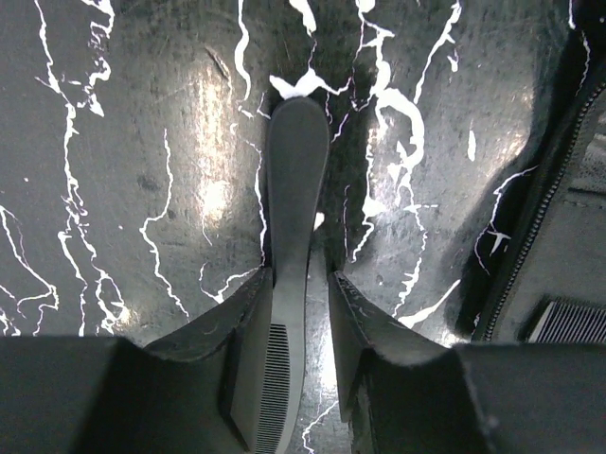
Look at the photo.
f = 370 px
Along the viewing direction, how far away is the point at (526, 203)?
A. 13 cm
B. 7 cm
A.
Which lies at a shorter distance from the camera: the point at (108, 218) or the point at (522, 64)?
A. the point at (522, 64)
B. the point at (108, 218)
A.
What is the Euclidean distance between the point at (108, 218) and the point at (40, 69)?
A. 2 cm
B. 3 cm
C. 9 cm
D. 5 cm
D.
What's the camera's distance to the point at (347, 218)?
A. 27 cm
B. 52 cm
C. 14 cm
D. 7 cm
C.
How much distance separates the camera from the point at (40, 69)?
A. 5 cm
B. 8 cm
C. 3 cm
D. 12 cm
D.
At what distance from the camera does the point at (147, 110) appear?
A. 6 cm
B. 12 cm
B.
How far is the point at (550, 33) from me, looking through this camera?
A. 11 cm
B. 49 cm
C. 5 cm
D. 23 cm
A.
